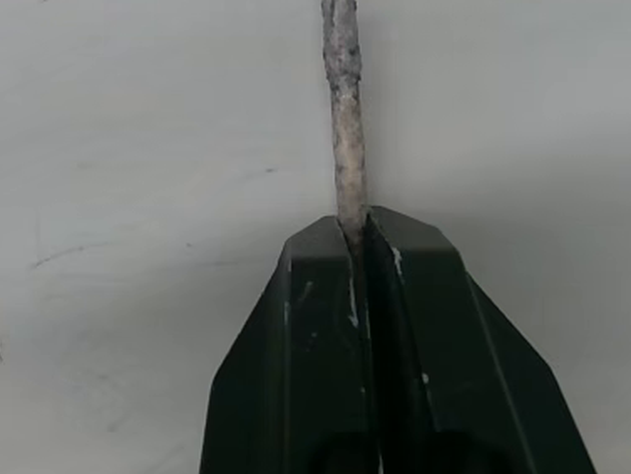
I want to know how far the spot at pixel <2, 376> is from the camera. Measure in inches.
Around 4.1 in.
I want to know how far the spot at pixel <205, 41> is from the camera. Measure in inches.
Around 4.0 in.
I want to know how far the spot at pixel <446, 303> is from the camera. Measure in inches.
Around 2.8 in.
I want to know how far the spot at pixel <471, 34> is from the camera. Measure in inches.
Around 4.0 in.
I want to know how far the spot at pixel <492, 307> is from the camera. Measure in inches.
Around 2.9 in.
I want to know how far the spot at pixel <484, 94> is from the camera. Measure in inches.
Around 4.0 in.
